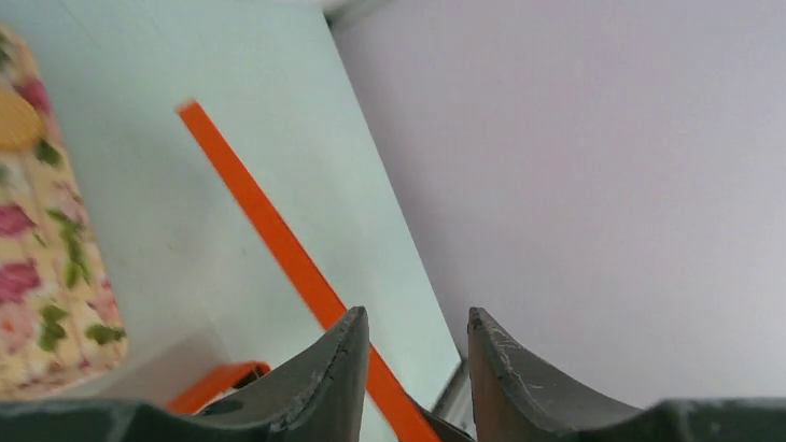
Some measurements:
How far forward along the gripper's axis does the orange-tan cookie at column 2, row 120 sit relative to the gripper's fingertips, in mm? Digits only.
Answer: 232
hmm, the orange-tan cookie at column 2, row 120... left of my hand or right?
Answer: left
